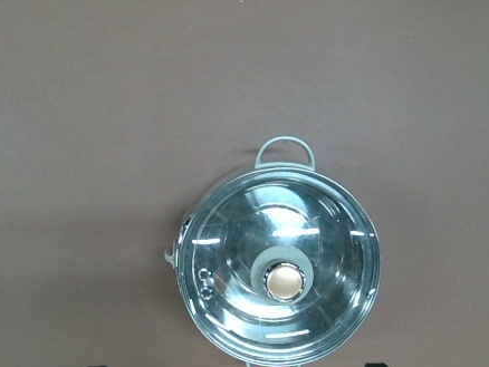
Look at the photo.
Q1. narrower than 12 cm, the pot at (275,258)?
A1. nope

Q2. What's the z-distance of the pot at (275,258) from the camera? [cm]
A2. roughly 47.1 cm

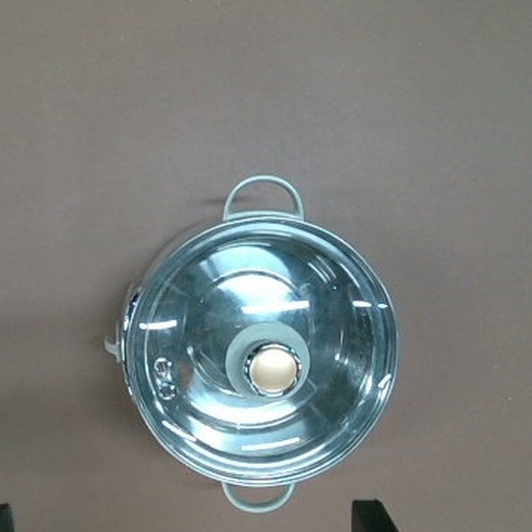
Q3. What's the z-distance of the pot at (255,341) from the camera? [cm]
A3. roughly 46.2 cm

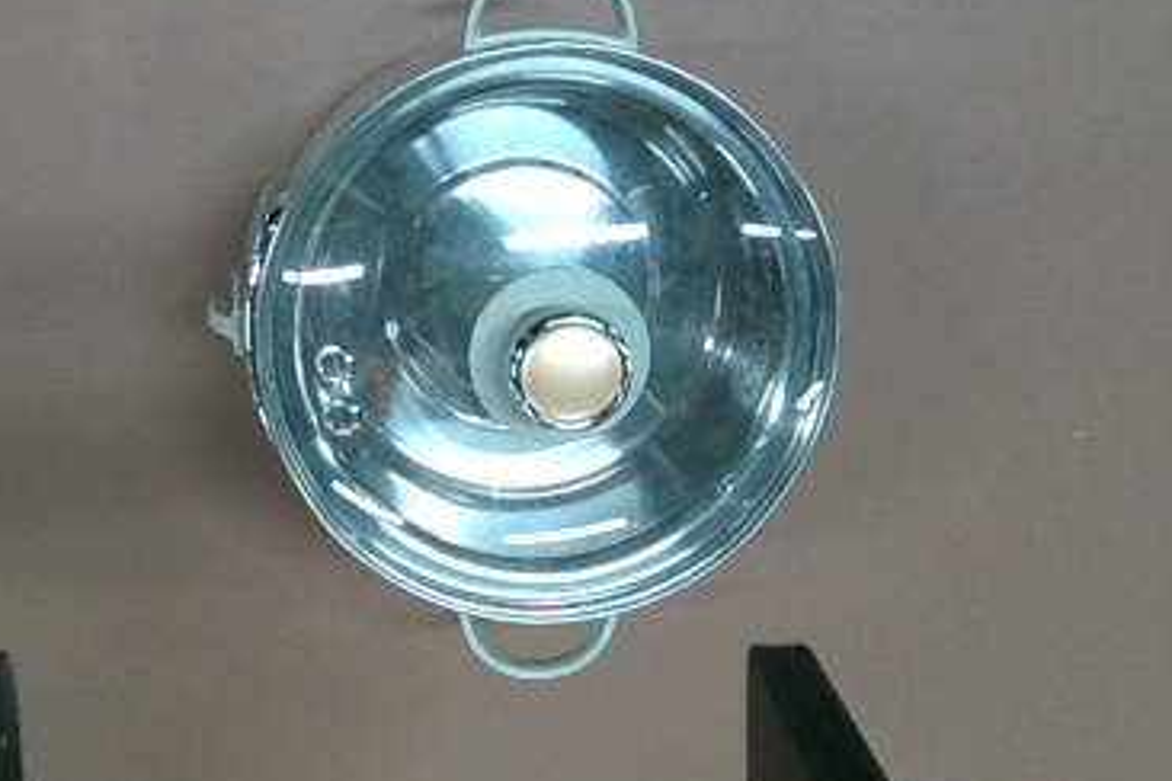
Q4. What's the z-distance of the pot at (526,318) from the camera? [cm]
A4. roughly 46.4 cm

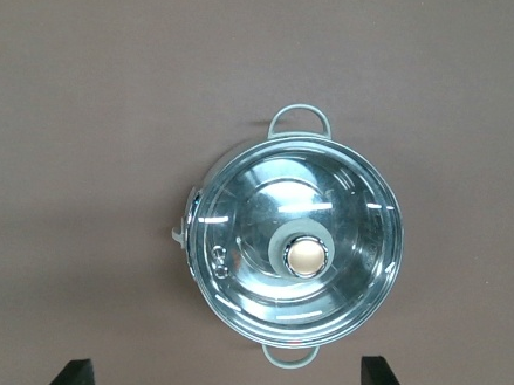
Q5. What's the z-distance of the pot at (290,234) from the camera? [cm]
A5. roughly 46.6 cm

